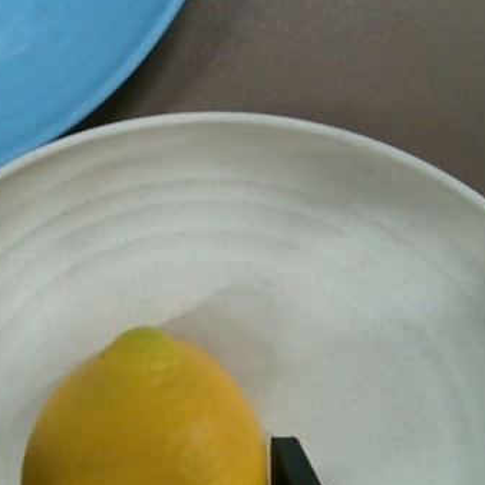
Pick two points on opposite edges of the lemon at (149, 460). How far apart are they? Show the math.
Physical span ≈ 5.8 cm
Edges: (25, 460), (266, 460)
Span in the image = 266 - 25 = 241 px
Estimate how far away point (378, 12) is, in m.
0.154
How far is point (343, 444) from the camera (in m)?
0.164
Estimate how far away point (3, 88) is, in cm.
15.0
